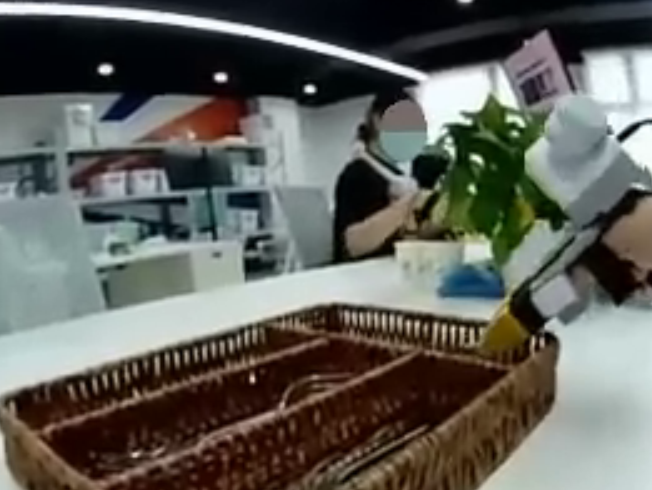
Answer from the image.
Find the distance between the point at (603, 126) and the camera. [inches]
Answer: about 12.0 inches
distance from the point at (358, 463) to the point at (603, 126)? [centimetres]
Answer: about 26.2 centimetres
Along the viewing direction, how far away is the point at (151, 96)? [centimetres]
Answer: about 563.8 centimetres
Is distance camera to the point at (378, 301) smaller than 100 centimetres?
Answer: yes
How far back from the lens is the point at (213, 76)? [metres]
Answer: about 5.769 metres
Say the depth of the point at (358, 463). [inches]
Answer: about 11.4 inches
